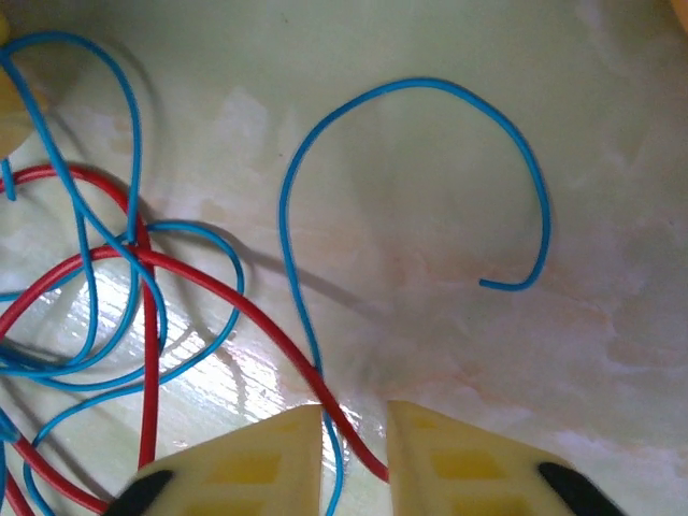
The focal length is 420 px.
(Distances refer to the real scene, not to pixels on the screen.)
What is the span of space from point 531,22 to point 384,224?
60mm

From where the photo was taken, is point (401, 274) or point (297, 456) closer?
point (297, 456)

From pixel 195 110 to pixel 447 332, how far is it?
0.087m

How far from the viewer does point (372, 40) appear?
0.102 meters

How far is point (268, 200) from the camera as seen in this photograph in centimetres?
10.8

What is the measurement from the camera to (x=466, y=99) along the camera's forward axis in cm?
10.2

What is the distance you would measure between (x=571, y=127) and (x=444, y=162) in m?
0.032

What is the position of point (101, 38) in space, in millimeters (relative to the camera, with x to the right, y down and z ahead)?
(-62, -55, 104)

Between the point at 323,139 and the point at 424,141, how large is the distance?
0.025m

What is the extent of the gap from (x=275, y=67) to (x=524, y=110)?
62 mm

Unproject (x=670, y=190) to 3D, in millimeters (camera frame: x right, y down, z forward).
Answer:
(81, -17, 104)

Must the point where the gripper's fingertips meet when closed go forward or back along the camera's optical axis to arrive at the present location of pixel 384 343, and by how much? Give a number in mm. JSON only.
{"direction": "forward", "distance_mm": 20}

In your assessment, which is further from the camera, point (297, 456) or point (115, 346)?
point (115, 346)

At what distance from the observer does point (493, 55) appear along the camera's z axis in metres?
0.101

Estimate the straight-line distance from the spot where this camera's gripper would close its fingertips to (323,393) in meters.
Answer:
0.011

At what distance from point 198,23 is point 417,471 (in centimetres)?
10.9

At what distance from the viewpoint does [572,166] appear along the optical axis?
0.104 meters

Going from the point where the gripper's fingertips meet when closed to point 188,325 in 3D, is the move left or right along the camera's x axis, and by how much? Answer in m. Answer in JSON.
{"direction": "left", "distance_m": 0.045}

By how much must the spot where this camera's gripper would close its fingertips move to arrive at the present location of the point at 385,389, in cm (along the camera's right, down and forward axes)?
(0.9, -0.1, 2.1)

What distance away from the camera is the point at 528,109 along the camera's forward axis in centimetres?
10.2

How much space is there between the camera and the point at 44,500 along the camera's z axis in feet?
0.405

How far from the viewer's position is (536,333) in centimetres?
11.1

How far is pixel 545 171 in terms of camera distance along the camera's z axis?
0.104 m

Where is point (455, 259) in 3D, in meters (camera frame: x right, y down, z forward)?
(0.028, 0.000, 0.109)
